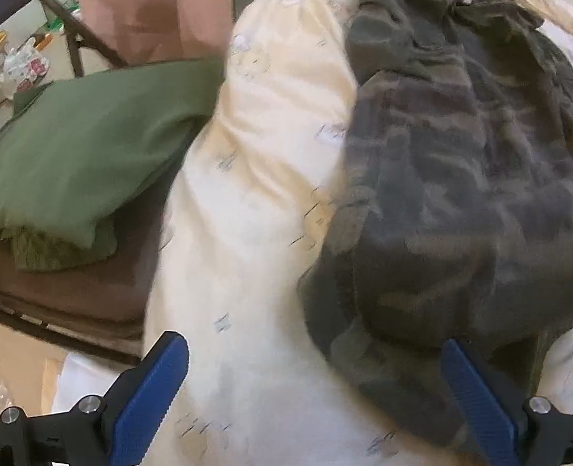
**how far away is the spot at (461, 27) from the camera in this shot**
33.7 cm.

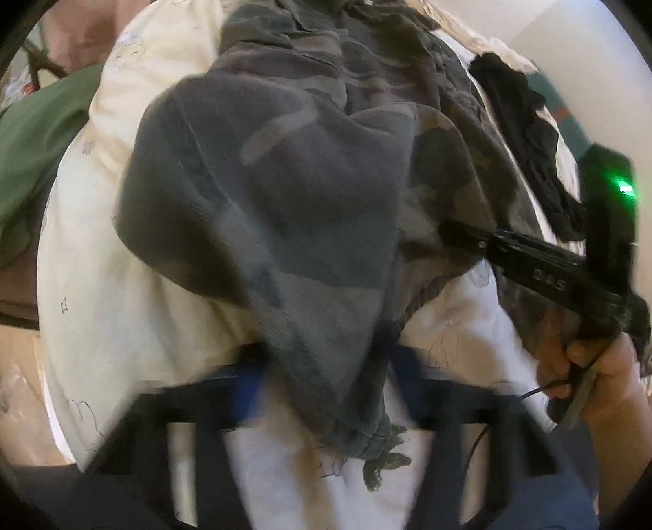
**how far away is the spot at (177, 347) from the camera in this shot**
10.0 cm.

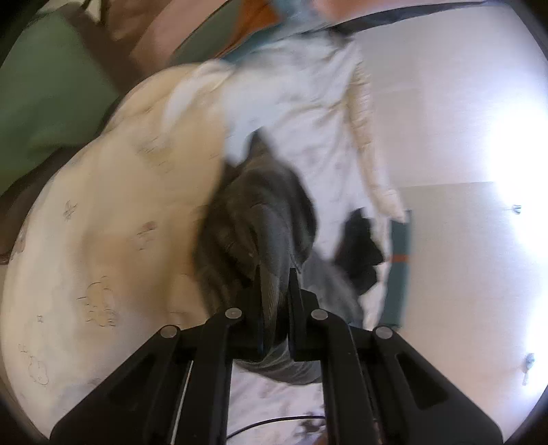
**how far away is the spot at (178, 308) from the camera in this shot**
18.9 cm.

